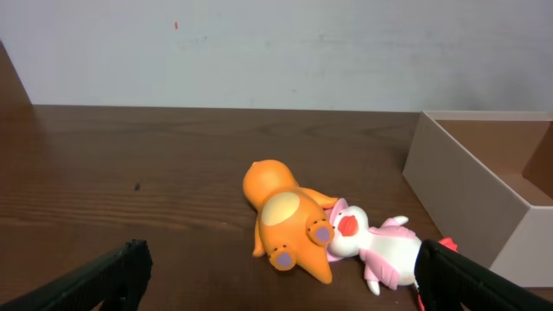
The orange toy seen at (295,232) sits 15.3 centimetres from the gripper's fingertips.
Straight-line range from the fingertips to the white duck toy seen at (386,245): 19.6 centimetres.
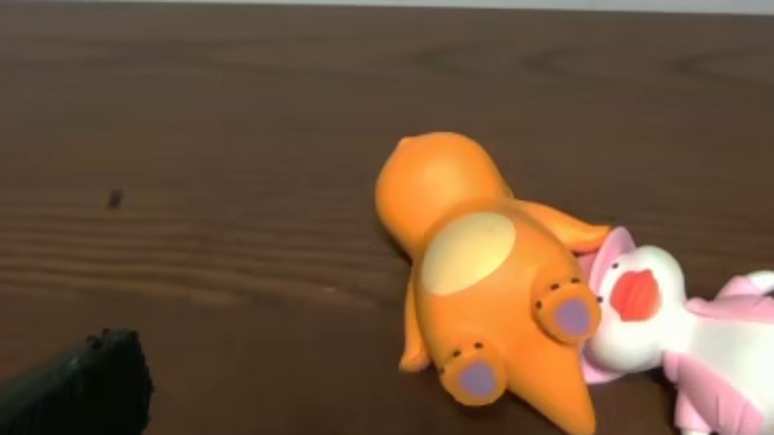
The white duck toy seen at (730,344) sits 19.6 centimetres from the gripper's fingertips.
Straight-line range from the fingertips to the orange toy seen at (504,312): 15.4 centimetres.
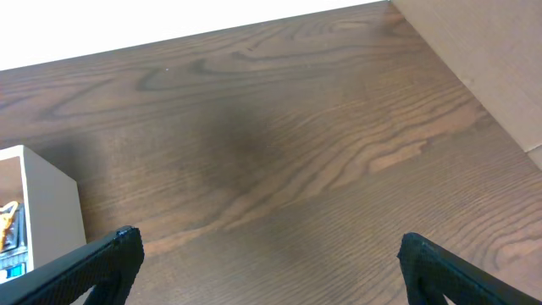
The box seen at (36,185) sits 27.4 centimetres from the gripper's fingertips.
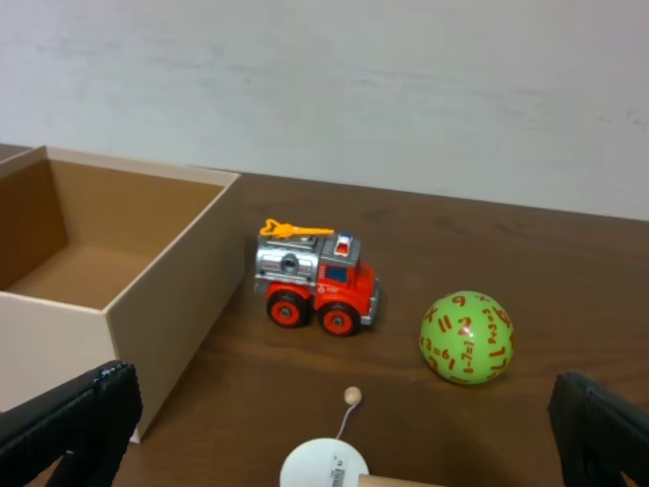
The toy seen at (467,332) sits 21.5 centimetres from the gripper's fingertips.
